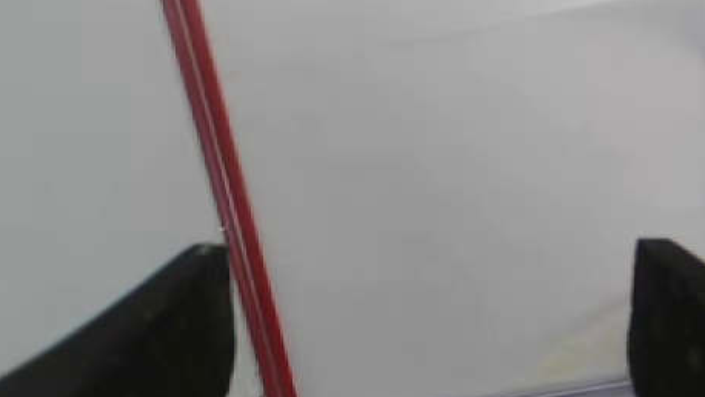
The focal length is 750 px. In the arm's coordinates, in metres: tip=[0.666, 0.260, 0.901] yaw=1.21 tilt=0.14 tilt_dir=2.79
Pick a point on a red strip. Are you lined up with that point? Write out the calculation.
Red strip: at (202, 126)
Where the gripper would land: (428, 121)
Gap right in the picture: about -0.072 m
Gap up in the picture: about -0.002 m
Picture right, in the arm's axes = (cos(yaw), sin(yaw)) = (cos(1.21), sin(1.21)) = (0.353, 0.936)
Picture up, in the arm's axes = (-sin(yaw), cos(yaw)) = (-0.936, 0.353)
Move = gap right * picture right + gap up * picture up = -0.072 * (0.353, 0.936) + (-0.002) * (-0.936, 0.353) = (-0.024, -0.068) m
New position = tip + move = (0.666, 0.260) + (-0.024, -0.068) = (0.642, 0.192) m
Distance to move = sqrt((-0.024)^2 + (-0.068)^2) = 0.072 m
Lined up (within 0.02 m)? 0.072 >= 0.02, so no
